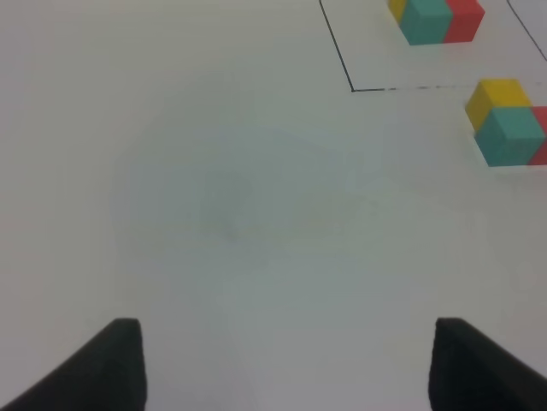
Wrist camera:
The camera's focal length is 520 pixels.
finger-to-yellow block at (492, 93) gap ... 43.7 centimeters.
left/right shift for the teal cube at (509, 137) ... Right by 20.1 centimeters.
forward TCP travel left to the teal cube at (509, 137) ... 34.2 centimeters.
